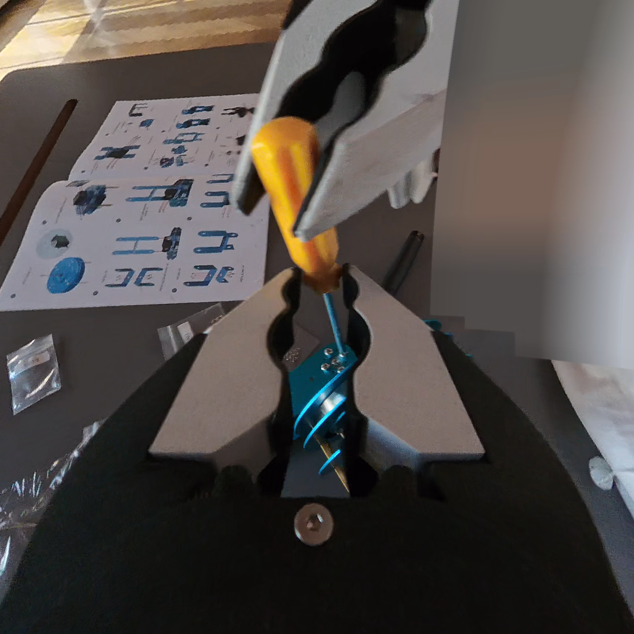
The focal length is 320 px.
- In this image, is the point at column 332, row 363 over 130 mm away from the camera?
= Yes
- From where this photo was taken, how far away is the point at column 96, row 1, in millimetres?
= 3948
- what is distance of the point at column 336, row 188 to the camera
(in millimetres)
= 85
